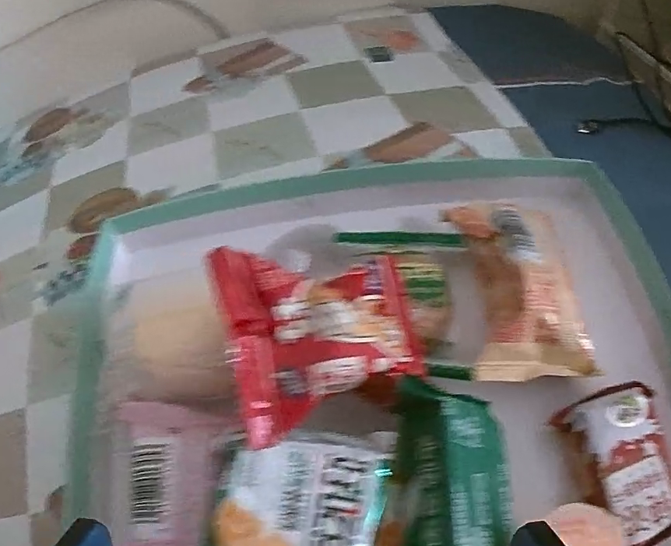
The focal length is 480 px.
The distance from the camera to the spot at pixel [511, 449] is 0.190 metres.
From the lens, the spot at pixel [582, 357] is about 0.190 metres away.
The camera depth at the spot at pixel [604, 160] is 0.306 metres.
